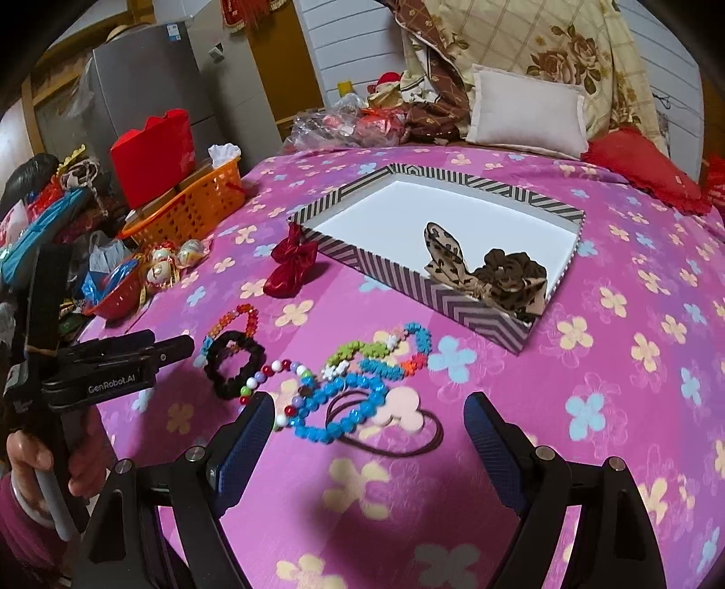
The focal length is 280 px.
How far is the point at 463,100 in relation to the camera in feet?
2.25

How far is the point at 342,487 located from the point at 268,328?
175mm

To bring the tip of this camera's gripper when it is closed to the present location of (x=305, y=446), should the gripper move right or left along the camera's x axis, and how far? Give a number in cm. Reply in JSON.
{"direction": "left", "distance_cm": 4.3}

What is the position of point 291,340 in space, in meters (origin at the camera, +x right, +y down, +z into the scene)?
(-0.069, 0.018, 0.255)

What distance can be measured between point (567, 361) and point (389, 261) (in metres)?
0.17

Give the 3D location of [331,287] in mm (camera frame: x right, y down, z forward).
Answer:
(-35, -37, 295)

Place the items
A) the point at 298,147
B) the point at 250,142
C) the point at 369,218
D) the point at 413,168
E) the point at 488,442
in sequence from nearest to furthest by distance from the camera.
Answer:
the point at 488,442 → the point at 369,218 → the point at 413,168 → the point at 298,147 → the point at 250,142

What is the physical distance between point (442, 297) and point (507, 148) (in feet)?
2.55

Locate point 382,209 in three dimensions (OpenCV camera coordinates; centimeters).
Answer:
(2.6, -16.7, 39.1)

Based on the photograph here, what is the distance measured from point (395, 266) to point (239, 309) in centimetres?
18.4

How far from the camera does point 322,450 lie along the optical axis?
7.04 inches

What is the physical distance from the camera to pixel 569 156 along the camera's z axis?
557mm

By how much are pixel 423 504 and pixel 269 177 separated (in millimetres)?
780

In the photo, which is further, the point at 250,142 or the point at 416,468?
the point at 250,142

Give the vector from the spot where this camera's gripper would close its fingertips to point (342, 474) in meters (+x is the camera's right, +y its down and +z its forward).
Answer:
(-0.016, 0.064, 0.035)

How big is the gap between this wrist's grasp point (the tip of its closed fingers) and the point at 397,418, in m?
0.06

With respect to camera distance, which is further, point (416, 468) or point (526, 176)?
point (526, 176)

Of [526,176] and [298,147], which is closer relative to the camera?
[526,176]

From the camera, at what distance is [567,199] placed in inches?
13.39

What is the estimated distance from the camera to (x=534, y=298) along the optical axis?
0.16 m

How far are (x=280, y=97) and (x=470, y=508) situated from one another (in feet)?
5.39

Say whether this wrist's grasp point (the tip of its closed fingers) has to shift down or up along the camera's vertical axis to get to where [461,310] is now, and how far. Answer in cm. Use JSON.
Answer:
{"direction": "up", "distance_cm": 4.6}

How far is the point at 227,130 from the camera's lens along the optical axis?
4.280 feet

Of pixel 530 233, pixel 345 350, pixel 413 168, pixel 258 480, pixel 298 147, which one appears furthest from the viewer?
pixel 298 147

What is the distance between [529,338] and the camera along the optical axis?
0.20m

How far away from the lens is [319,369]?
0.742ft

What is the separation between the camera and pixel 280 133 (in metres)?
1.23
